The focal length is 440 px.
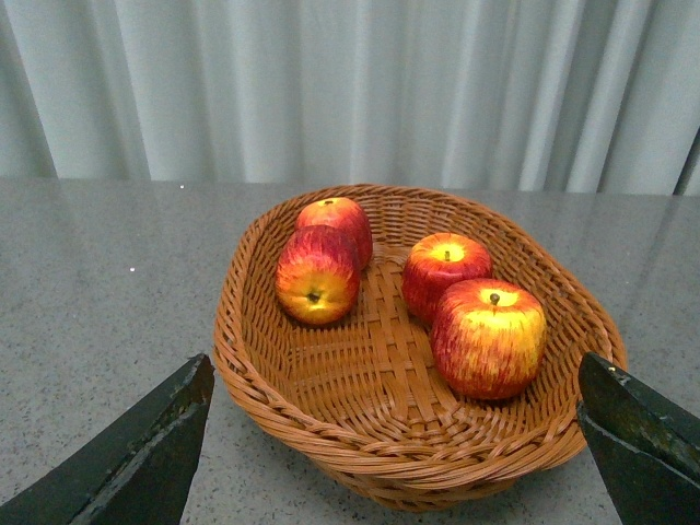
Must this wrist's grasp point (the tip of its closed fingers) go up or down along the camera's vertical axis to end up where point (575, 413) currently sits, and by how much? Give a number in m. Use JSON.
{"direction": "down", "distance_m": 0.046}

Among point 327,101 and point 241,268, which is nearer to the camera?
point 241,268

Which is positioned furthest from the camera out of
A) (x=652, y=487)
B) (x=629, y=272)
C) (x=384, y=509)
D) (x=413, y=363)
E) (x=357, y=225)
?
(x=629, y=272)

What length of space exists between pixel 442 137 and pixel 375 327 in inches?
16.10

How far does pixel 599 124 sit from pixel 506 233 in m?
0.366

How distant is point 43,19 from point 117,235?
0.327 metres

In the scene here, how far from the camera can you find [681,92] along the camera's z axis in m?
0.585

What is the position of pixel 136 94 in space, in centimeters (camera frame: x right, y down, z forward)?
(-29.7, -24.3, 60.2)

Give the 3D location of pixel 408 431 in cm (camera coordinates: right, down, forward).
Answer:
(3.4, 9.5, 25.5)

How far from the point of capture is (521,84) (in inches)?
24.22

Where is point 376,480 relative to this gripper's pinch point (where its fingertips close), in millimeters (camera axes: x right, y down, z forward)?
(3, 69, 83)

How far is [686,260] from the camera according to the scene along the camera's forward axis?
476 millimetres

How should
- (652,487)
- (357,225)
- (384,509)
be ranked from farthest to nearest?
1. (357,225)
2. (384,509)
3. (652,487)

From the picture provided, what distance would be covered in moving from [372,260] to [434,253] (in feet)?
0.403

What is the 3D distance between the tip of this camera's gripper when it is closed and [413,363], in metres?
0.212

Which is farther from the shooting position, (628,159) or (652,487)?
(628,159)

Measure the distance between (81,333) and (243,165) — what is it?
396 mm

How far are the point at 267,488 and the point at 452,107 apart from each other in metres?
0.557

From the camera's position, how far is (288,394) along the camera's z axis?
26.9 centimetres

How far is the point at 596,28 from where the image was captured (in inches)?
22.72

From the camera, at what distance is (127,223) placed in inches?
21.15

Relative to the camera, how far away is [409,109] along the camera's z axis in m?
0.645

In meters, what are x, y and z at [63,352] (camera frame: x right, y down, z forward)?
(-0.216, 0.063, 0.327)

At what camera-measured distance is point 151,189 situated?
64.9 centimetres

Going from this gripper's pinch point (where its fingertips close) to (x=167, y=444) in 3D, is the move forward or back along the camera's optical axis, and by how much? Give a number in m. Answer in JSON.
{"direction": "back", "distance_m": 0.024}

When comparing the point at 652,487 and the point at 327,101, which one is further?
the point at 327,101

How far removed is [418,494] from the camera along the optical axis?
20.1cm
